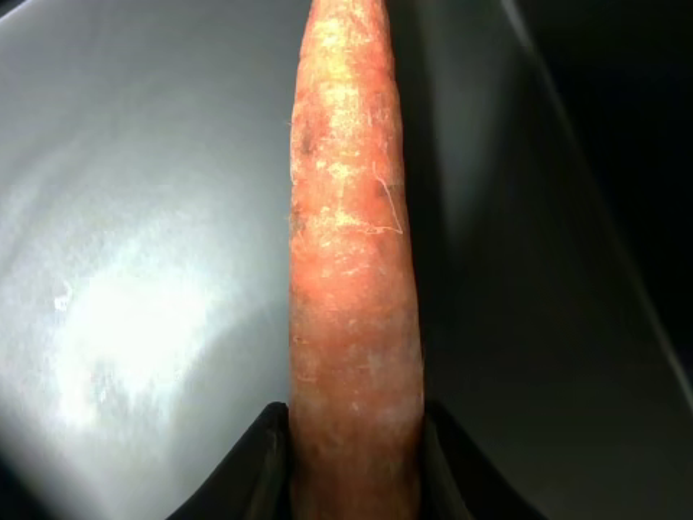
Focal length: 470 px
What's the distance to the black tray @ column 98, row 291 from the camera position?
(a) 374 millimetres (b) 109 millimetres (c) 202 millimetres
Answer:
(b)
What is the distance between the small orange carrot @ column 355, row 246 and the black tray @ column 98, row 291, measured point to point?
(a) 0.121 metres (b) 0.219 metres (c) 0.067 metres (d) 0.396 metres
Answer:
(c)
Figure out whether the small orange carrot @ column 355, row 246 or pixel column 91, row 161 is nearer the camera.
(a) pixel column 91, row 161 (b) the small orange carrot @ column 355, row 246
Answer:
(b)
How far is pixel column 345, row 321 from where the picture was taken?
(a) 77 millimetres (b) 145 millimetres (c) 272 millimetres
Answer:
(a)
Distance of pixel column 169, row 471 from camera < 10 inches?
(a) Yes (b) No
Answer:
(a)
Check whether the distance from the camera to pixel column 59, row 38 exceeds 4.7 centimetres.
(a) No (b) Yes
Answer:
(b)
